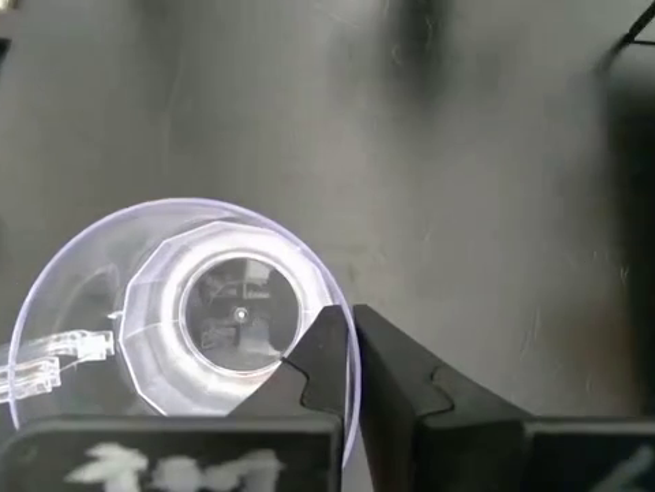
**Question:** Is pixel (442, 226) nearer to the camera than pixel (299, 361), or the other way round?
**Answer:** pixel (299, 361)

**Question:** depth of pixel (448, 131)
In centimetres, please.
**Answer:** Pixel (448, 131) sits about 30.4 centimetres away.

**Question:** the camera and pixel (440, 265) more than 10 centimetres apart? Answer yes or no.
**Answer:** Yes.

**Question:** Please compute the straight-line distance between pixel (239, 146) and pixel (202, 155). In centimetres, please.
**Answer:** Somewhere around 2.4 centimetres.

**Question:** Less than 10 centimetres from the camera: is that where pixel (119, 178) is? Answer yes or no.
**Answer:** No.

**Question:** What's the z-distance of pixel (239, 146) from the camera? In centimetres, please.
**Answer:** Around 28.9 centimetres.

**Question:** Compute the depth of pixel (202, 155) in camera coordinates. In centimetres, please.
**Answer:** Looks like 28.5 centimetres.

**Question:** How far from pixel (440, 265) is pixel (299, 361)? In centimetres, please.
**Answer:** Around 21.5 centimetres, point to point.

